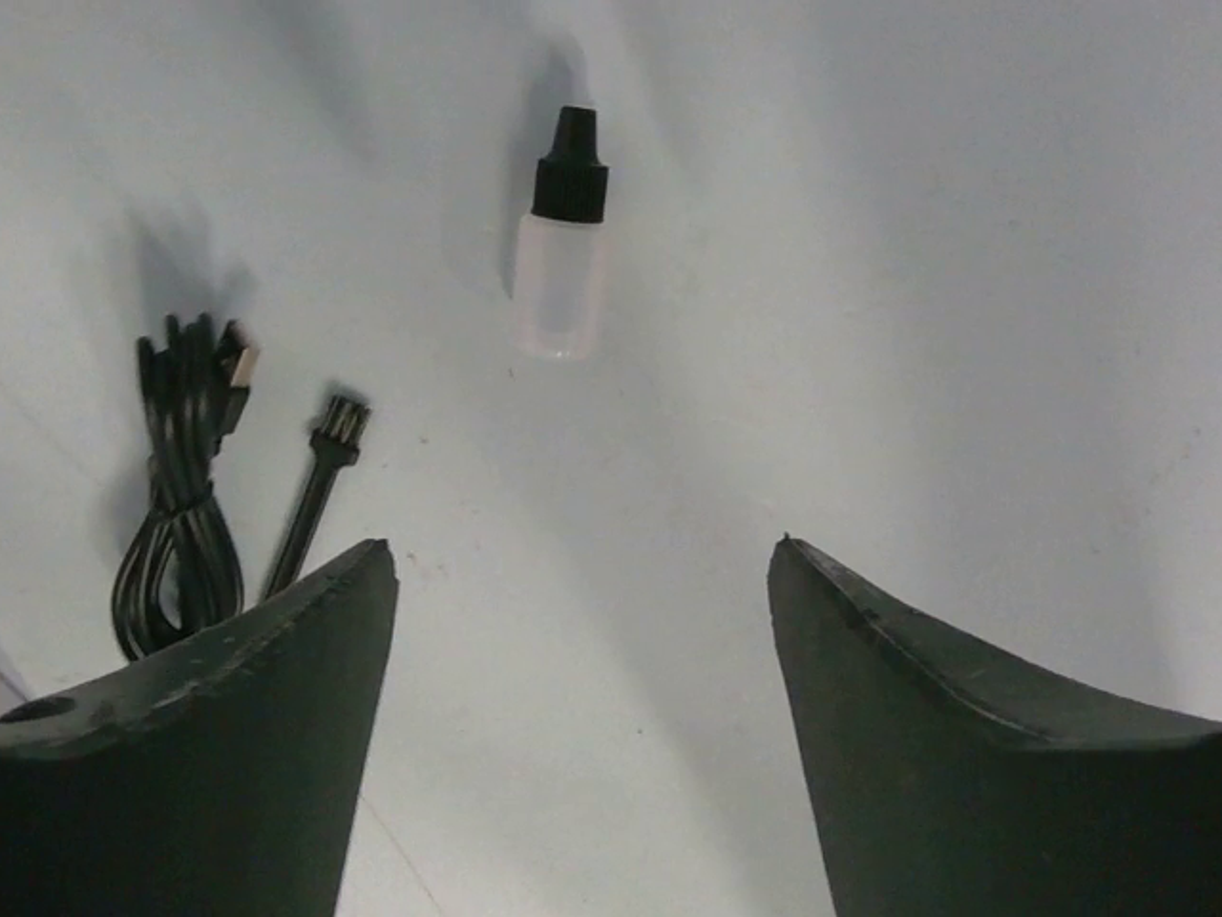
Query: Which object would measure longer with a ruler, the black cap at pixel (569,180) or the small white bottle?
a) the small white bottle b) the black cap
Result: a
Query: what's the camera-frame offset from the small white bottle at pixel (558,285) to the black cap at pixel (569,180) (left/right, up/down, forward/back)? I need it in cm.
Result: Right: 0.3 cm; up: 1.9 cm; back: 1.5 cm.
